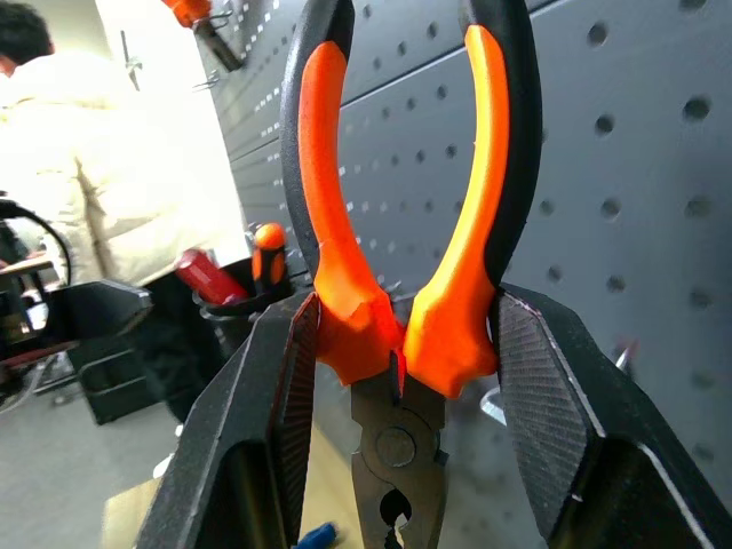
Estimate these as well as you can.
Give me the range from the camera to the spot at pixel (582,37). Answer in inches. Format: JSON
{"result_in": 5.6}
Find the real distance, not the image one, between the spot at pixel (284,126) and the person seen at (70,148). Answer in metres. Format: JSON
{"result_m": 1.270}
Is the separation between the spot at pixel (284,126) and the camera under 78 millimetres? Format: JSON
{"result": false}
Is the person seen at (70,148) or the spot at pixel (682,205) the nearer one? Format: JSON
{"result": "spot at pixel (682,205)"}
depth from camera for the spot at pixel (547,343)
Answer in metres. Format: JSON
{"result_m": 0.072}
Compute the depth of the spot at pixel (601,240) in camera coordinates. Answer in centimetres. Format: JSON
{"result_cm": 15.9}
